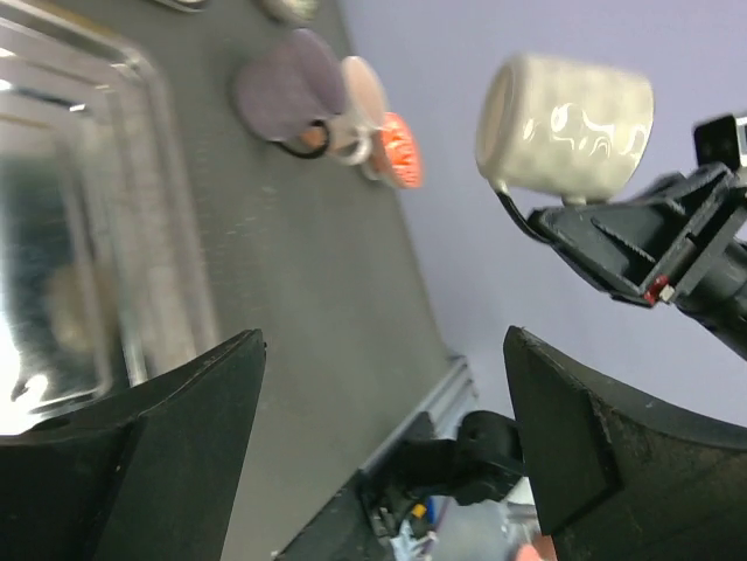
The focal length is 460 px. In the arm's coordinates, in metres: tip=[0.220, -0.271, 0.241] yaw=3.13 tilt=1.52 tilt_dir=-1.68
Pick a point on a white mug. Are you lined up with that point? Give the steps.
White mug: pixel (351, 129)
Going straight down, the gripper lands at: (40, 435)
Error right in the picture ≈ 0.148 m
Error up in the picture ≈ 0.364 m
Picture right, in the arm's axes = (cos(yaw), sin(yaw)) = (cos(3.13), sin(3.13)) = (-1.000, 0.012)
Picture up, in the arm's axes = (-sin(yaw), cos(yaw)) = (-0.012, -1.000)
Move = error right * picture right + error up * picture up = 0.148 * (-1.000, 0.012) + 0.364 * (-0.012, -1.000) = (-0.152, -0.362) m
New position = tip + move = (0.220, -0.271) + (-0.152, -0.362) = (0.068, -0.633) m
Length of the move = sqrt((-0.152)^2 + (-0.362)^2) = 0.393 m
Lined up (within 0.02 m)? 0.393 >= 0.02, so no
